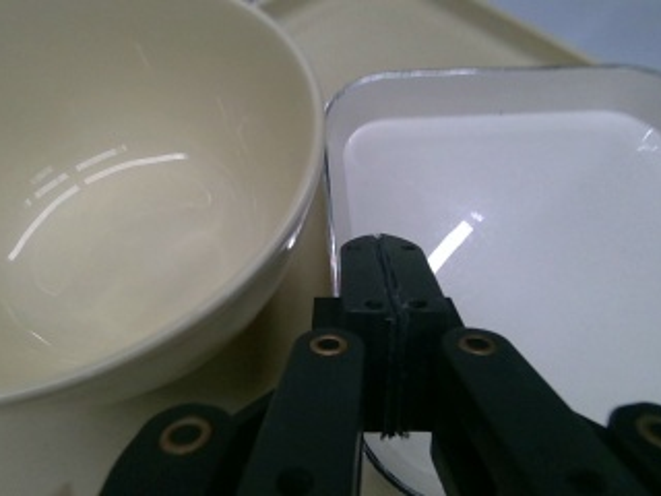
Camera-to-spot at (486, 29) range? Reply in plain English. In this image, the depth of the spot at (486, 29) is roughly 21.8 cm.
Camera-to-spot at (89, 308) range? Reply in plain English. In this image, the depth of the spot at (89, 308) is roughly 14.5 cm.
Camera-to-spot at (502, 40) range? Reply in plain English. In this image, the depth of the spot at (502, 40) is roughly 21.5 cm.
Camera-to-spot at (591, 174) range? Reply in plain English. In this image, the depth of the spot at (591, 174) is roughly 17.4 cm.
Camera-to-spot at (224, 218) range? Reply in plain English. In this image, the depth of the spot at (224, 218) is roughly 16.3 cm.
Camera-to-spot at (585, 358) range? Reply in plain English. In this image, the depth of the spot at (585, 358) is roughly 12.9 cm.
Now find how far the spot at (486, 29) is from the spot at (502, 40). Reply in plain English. The Euclidean distance from the spot at (502, 40) to the spot at (486, 29) measures 1.0 cm.
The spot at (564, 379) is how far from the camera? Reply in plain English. The estimated depth of the spot at (564, 379) from the camera is 12.4 cm.
